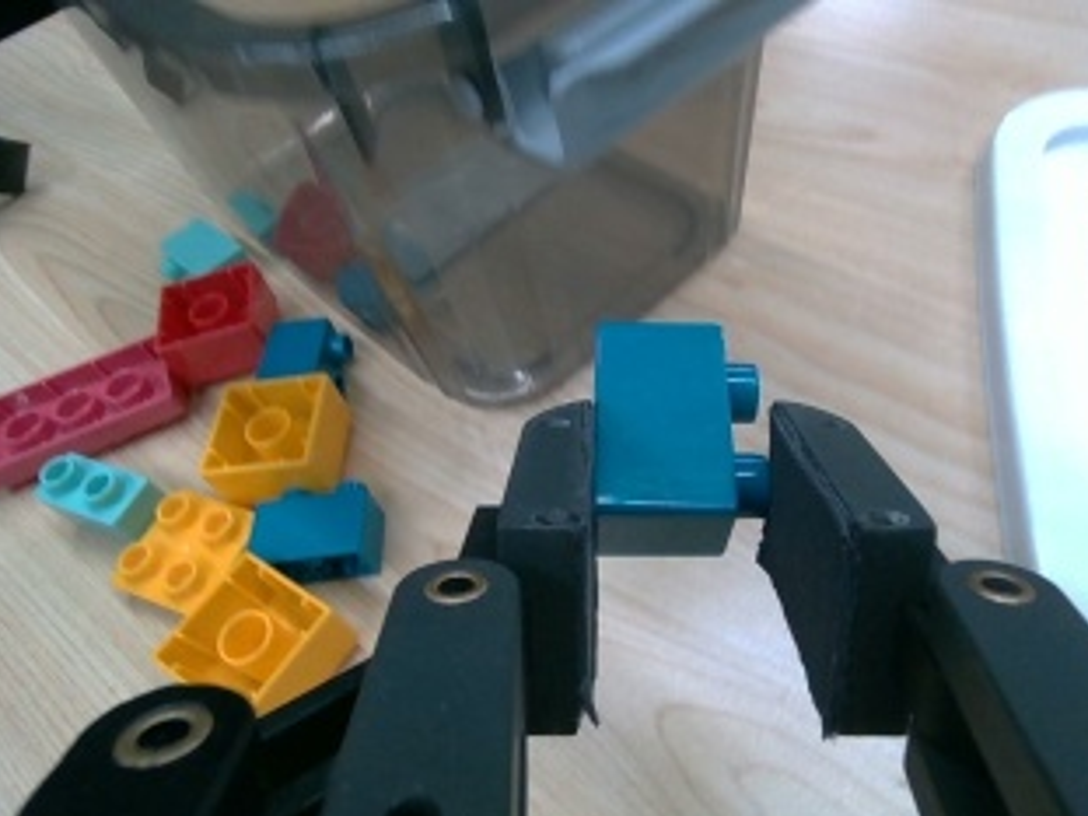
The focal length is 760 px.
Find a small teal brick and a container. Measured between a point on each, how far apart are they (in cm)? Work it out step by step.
Small teal brick: pixel (89, 488), depth ≈ 20.8 cm
Container: pixel (477, 152), depth ≈ 14.7 cm
Offset in the image plane ≈ 13.8 cm
Depth offset = 20.8 - 14.7 = 6.1 cm
Straight-line distance = √(offset in the image plane² + depth offset²) = √(13.8² + 6.1²) = 15.1 cm
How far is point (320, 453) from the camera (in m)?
0.211
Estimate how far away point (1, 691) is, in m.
0.200
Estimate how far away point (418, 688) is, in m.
0.057
